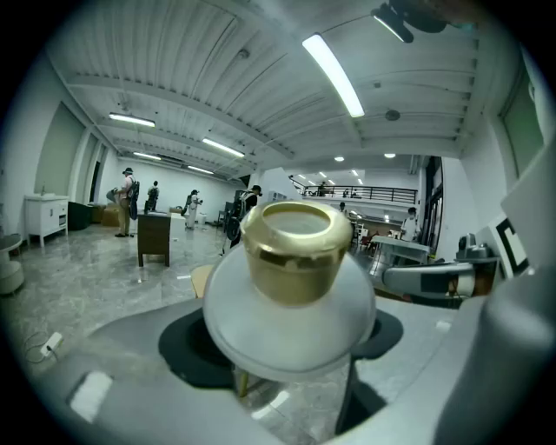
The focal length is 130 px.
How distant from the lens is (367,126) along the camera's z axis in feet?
5.282

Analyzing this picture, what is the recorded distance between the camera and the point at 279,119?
2015 mm

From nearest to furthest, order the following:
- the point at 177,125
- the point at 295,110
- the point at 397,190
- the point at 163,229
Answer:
the point at 163,229 < the point at 295,110 < the point at 177,125 < the point at 397,190

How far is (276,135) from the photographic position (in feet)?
8.292

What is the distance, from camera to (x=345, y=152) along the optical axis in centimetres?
228.9

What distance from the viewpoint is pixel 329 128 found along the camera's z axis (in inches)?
77.29

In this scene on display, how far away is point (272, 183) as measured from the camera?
5.192 meters

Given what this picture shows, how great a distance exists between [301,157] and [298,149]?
23.1 cm

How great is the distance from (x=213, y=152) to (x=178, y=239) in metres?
2.649

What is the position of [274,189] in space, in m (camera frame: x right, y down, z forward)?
(-0.252, -1.509, 5.350)

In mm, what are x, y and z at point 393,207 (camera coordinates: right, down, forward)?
(5193, -865, 4916)

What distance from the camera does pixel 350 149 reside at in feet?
7.175

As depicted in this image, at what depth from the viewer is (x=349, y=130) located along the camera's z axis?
5.559 feet

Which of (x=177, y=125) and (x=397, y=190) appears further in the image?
(x=397, y=190)

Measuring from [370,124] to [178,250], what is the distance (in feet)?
13.316

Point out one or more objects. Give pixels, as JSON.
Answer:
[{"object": "gold cap", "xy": [291, 248]}]

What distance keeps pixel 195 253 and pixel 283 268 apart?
278.2 cm

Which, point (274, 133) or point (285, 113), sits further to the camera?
point (274, 133)
